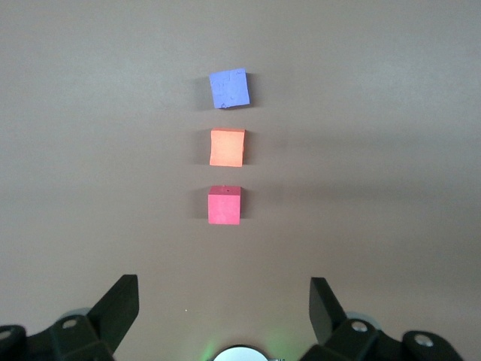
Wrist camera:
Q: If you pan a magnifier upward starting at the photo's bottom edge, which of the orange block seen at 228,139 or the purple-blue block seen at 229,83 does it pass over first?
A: the orange block
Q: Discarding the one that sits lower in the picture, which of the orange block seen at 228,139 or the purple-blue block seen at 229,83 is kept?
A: the purple-blue block
